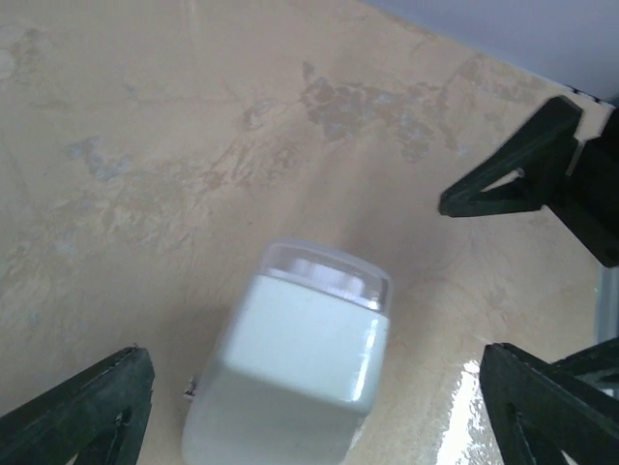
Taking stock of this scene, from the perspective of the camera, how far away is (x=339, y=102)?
40.7 cm

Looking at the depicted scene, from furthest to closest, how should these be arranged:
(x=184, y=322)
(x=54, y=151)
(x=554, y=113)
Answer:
(x=54, y=151)
(x=184, y=322)
(x=554, y=113)

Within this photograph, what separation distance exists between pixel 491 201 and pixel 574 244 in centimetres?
22.4

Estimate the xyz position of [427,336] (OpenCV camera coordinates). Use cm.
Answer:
(9.2, 8.2, 29.9)

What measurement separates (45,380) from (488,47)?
0.63 metres

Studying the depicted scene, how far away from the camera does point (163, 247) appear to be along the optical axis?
0.30 m

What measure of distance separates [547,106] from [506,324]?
19.4 cm

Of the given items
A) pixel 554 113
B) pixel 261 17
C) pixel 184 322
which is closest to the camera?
pixel 554 113

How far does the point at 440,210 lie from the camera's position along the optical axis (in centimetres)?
20.1

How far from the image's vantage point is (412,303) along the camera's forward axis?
311 millimetres

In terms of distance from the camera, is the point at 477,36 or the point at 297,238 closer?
the point at 297,238

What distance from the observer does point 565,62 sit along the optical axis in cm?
51.0

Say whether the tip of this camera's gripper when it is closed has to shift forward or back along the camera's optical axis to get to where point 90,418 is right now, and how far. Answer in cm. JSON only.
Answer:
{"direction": "back", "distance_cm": 2.4}

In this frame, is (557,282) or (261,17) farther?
(261,17)

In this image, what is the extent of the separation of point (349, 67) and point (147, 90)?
0.22 metres

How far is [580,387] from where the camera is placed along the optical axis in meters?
0.07

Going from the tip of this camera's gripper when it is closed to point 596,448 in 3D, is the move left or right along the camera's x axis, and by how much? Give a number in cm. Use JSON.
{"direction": "right", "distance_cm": 4.3}

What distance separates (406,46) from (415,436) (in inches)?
17.03

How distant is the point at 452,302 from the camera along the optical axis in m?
0.32

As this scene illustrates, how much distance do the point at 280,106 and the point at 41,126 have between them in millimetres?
222

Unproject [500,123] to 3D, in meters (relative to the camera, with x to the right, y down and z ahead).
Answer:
(0.216, -0.125, 0.428)

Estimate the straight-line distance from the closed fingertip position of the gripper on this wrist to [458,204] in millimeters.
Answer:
137

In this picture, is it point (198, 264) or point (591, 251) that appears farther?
point (198, 264)

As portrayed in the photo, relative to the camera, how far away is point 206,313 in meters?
0.28

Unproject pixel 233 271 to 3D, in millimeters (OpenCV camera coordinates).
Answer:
(-62, 30, 302)

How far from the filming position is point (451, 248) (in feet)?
1.12

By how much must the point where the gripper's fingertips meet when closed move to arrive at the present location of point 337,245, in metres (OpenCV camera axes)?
(0.021, -0.024, 0.230)
